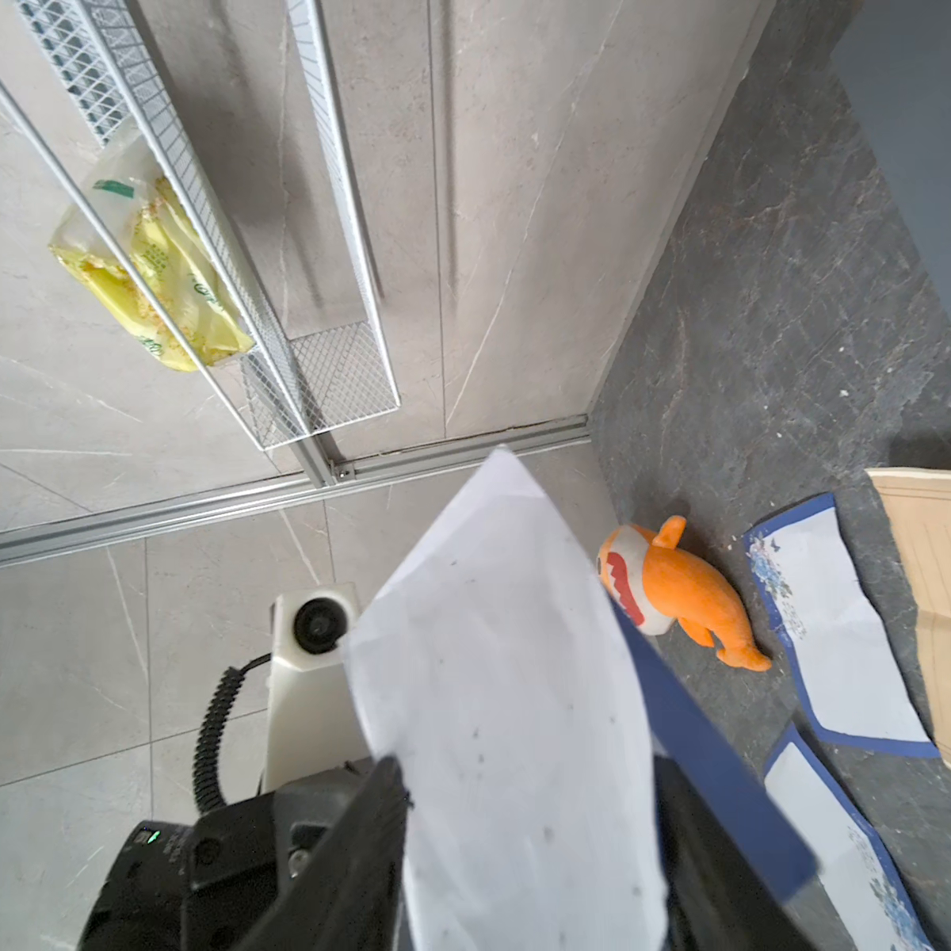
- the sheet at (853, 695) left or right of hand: Right
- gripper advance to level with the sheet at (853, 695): 22.5 centimetres
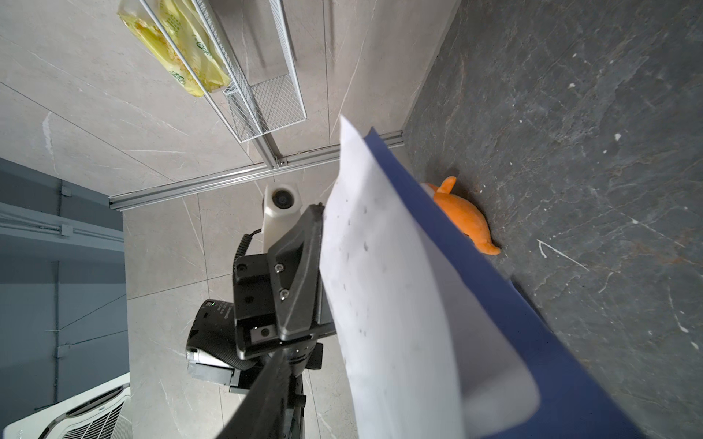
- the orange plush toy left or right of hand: Right
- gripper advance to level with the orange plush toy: 35.3 centimetres
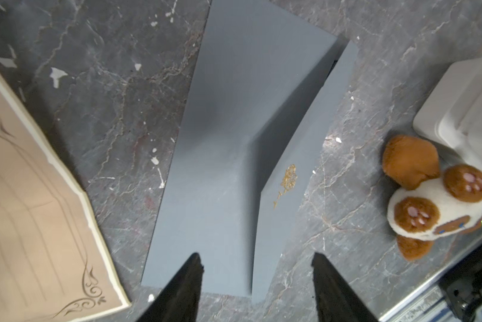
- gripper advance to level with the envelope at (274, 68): 8.8 centimetres
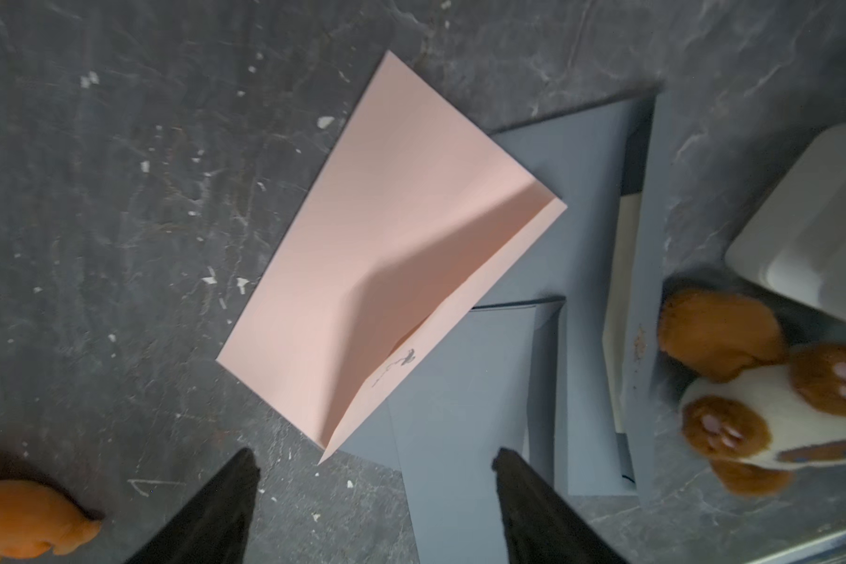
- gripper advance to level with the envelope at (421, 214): 11.3 centimetres
